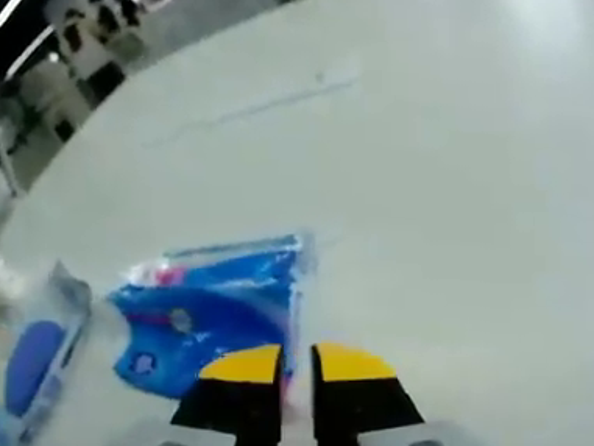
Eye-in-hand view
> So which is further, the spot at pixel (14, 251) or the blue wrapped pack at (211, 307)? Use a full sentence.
Of the spot at pixel (14, 251) and the blue wrapped pack at (211, 307), the one farther from the camera is the spot at pixel (14, 251).
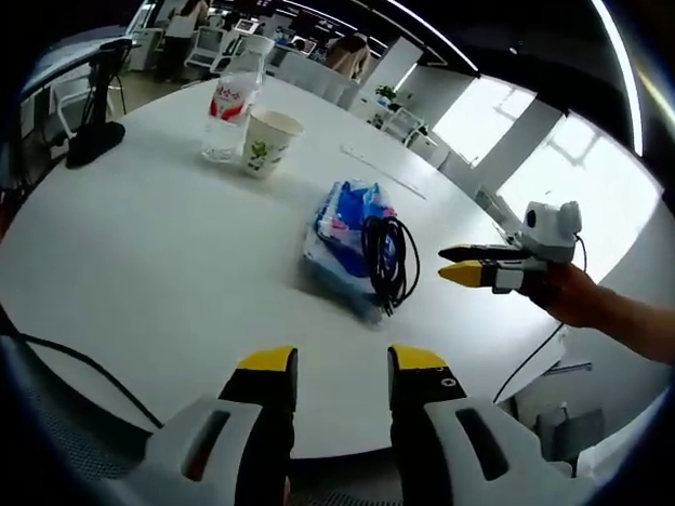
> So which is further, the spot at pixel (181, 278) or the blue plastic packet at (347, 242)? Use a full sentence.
Of the spot at pixel (181, 278) and the blue plastic packet at (347, 242), the one farther from the camera is the blue plastic packet at (347, 242).
